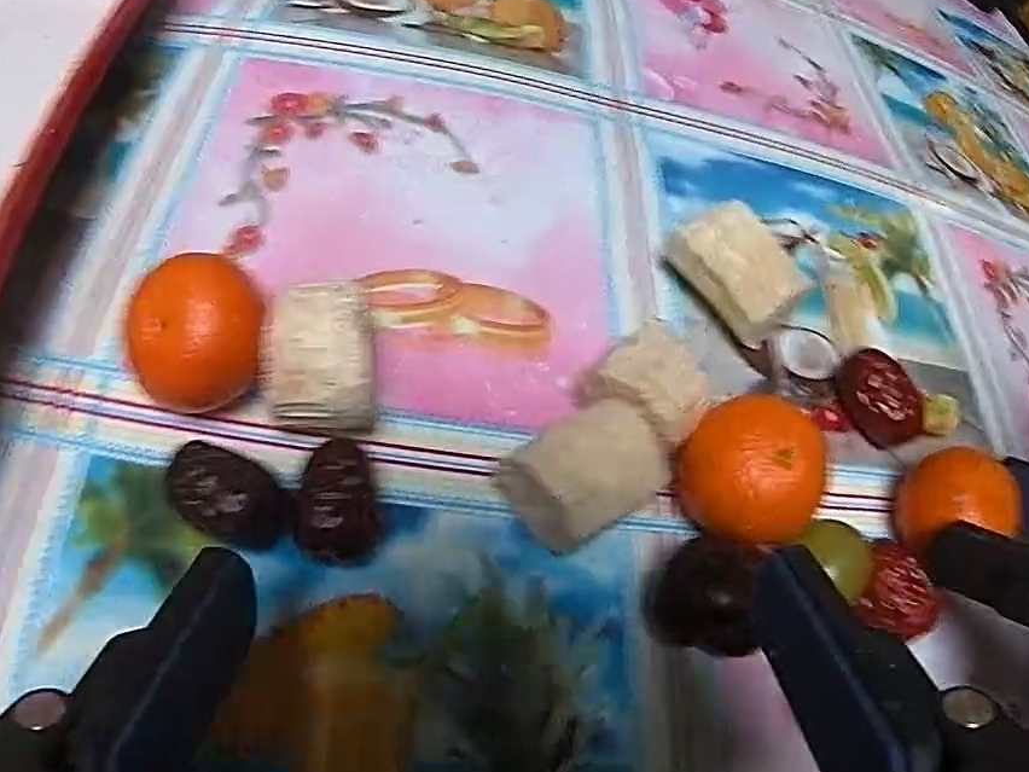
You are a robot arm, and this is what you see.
Would the dark date @ x=342, y=524 make it through a 3 cm-wide passage?
A. No
B. Yes
-> B
